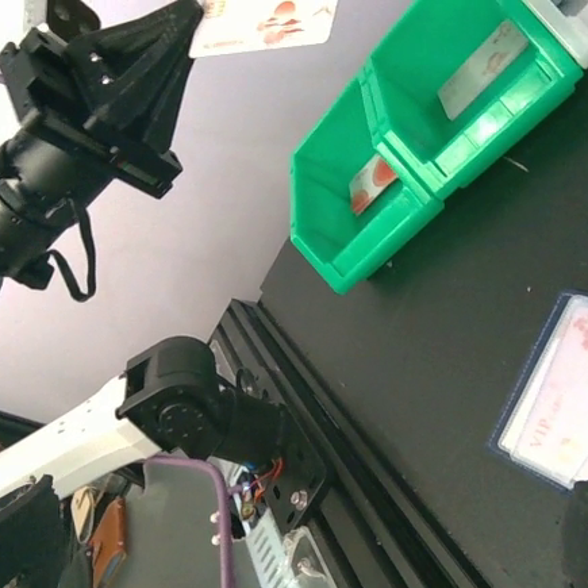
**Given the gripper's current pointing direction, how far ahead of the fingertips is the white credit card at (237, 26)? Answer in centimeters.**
23.9

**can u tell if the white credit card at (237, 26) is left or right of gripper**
left

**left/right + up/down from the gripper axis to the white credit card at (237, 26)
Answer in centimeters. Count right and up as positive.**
(-3.8, 9.2)

